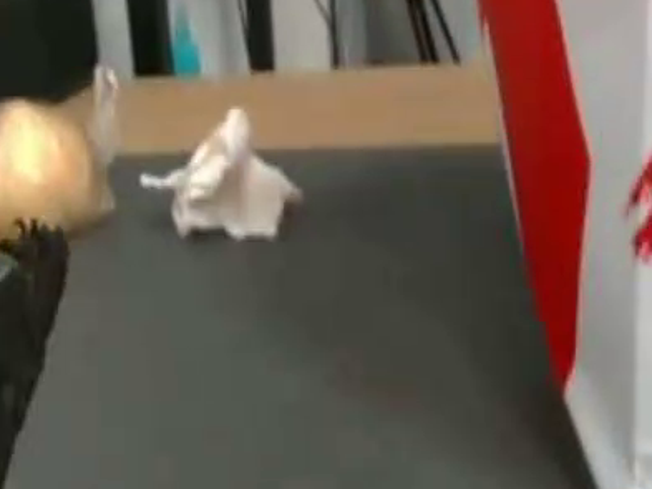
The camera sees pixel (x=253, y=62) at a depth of 157 cm.
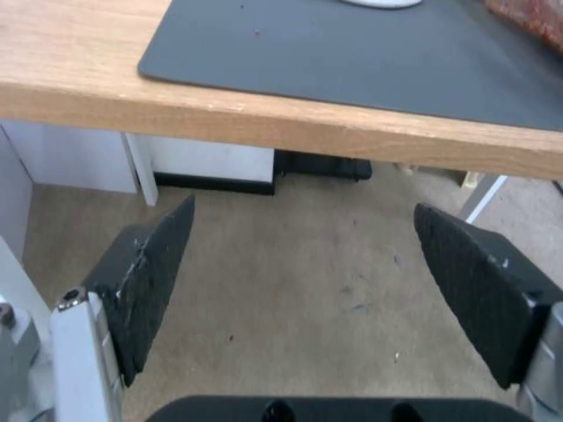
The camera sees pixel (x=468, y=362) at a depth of 88 cm.
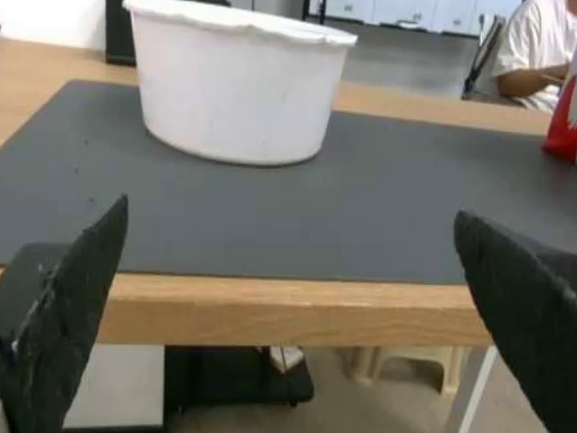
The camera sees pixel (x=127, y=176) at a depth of 32 cm.
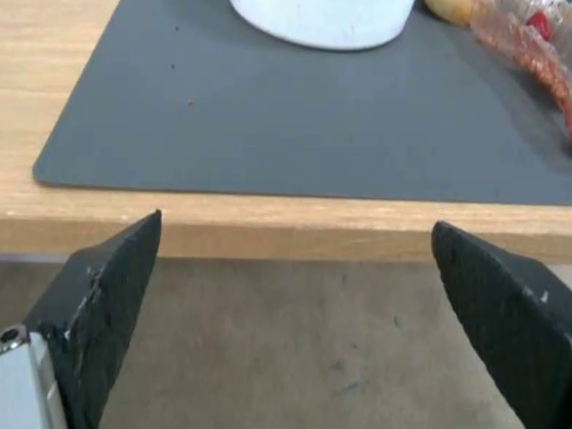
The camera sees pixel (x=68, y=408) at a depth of 7 cm.
